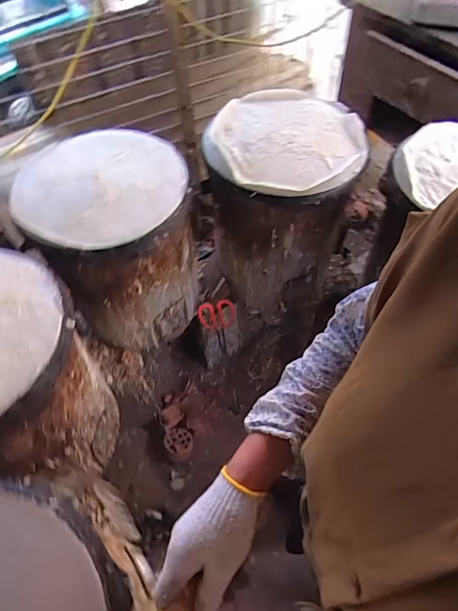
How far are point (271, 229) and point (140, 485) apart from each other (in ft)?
3.041

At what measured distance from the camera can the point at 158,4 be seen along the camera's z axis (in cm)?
126.1

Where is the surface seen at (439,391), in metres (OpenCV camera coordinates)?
(0.130, 0.053, 0.248)

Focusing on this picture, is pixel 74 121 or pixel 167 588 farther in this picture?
pixel 74 121

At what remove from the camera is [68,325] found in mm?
678

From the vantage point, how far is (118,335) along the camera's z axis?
1108 millimetres

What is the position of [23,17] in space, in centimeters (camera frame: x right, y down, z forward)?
(-98.9, -138.3, 193.3)

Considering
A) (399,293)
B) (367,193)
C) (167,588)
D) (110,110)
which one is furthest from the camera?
(367,193)

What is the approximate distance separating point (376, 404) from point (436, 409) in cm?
4.6

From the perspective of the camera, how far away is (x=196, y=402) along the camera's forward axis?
1.465 metres

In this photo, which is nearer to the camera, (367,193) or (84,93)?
(84,93)

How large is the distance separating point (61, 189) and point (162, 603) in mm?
749

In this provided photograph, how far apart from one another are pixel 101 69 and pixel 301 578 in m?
1.738

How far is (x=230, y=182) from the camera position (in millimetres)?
881

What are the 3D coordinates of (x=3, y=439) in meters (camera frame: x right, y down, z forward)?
(-0.351, 0.209, 0.625)

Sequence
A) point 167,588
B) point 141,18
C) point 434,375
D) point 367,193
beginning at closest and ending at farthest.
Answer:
point 434,375 → point 167,588 → point 141,18 → point 367,193

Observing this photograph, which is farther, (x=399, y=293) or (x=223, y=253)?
(x=223, y=253)

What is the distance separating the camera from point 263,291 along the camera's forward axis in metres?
1.161

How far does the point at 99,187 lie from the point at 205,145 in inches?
10.39

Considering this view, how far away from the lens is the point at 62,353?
0.654 meters

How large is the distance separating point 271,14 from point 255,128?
0.935 meters

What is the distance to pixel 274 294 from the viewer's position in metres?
1.169

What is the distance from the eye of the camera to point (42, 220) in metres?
0.795
